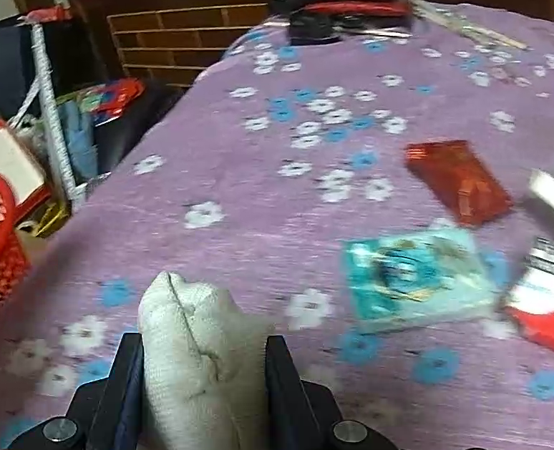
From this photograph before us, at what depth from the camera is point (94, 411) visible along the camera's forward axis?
0.08 m

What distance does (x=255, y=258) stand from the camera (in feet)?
0.86

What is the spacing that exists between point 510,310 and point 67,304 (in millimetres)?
247

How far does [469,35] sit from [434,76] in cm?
16.9

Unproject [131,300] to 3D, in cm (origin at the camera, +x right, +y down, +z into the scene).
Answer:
(-8.4, 4.4, 24.2)

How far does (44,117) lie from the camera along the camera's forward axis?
0.85 m

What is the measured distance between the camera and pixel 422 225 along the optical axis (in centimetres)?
26.8

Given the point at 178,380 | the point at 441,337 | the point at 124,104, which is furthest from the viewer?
the point at 124,104

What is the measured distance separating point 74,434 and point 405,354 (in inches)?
6.71

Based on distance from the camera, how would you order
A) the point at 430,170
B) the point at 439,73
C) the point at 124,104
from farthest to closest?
1. the point at 124,104
2. the point at 439,73
3. the point at 430,170

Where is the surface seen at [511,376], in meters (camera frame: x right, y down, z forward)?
(0.118, 0.072, 0.185)

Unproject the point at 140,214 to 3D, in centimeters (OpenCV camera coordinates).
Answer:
(-9.6, -0.7, 29.9)

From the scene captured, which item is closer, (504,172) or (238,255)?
(238,255)

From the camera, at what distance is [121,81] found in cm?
104.8

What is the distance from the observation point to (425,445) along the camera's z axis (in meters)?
0.17

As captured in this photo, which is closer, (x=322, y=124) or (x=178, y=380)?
(x=178, y=380)

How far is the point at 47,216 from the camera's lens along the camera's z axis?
72.4 cm

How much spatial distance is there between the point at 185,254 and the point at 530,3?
0.82 meters

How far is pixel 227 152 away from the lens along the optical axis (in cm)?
35.1

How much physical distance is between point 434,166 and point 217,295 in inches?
8.18

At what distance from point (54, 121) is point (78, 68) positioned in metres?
0.35

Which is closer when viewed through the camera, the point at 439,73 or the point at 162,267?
the point at 162,267

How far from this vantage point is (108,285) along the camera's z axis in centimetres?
25.2
